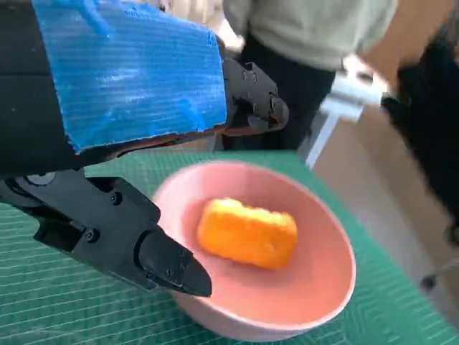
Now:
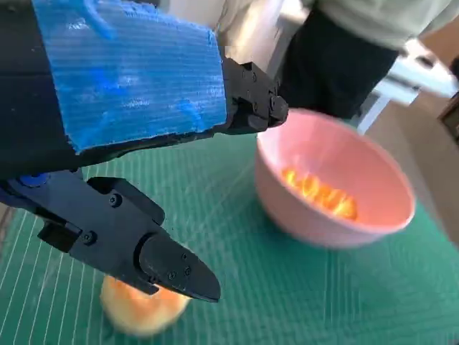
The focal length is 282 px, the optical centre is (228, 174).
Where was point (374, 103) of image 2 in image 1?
[325, 122]
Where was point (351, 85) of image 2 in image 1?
[296, 109]
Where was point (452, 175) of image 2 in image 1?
[413, 177]
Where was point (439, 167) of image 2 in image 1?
[399, 170]
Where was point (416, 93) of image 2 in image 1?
[361, 109]
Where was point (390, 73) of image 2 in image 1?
[333, 92]
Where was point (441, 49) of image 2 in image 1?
[381, 63]
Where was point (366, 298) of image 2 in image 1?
out of view
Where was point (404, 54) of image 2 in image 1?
[344, 72]
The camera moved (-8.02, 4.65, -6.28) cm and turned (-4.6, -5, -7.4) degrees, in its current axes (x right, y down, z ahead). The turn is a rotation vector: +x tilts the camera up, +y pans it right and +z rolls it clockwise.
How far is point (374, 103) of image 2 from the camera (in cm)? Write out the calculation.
Match in image 1: (325, 122)
Lens distortion: small
With the camera's turn undone = (325, 122) rotated by (4.6, 5, 7.4) degrees = (363, 111)
Shift in x = 363 − 374 = -11 px
Pixels from centre = 363 − 228 = 135 px
Depth = (focal length × move right − pixels from centre × move ahead) ÷ shift = (282 × (-8.02) − 135 × (-6.28)) ÷ (-11) = (-2261.64 − (-847.8)) ÷ (-11) = -1413.84 ÷ (-11) = 128.5 cm
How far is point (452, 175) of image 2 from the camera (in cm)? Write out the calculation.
Match in image 1: (413, 177)
Lens distortion: small
With the camera's turn undone = (413, 177) rotated by (4.6, 5, 7.4) degrees = (450, 181)
Shift in y = 181 − 175 = 6 px, too small to triangulate
Estimated depth ≈ 231.8 cm
